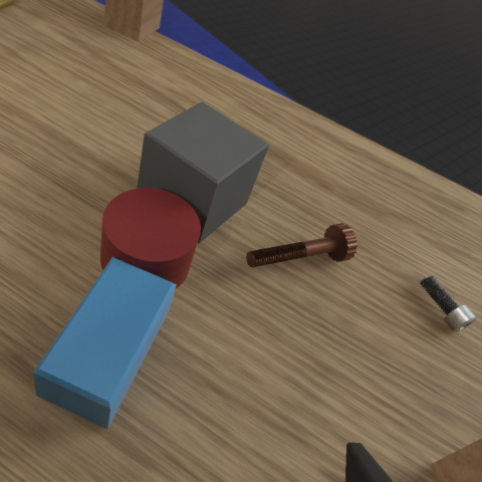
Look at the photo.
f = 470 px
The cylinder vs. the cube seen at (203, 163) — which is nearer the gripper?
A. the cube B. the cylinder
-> B
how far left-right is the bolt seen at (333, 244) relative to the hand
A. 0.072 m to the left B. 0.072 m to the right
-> B
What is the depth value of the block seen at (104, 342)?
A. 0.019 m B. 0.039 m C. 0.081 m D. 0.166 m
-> D
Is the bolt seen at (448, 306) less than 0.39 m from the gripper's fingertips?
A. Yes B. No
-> A
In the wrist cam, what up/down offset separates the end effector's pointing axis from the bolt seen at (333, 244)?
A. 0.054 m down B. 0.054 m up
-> B
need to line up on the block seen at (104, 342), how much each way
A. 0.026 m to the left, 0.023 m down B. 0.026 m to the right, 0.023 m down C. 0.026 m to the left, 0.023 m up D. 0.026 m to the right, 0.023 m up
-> C
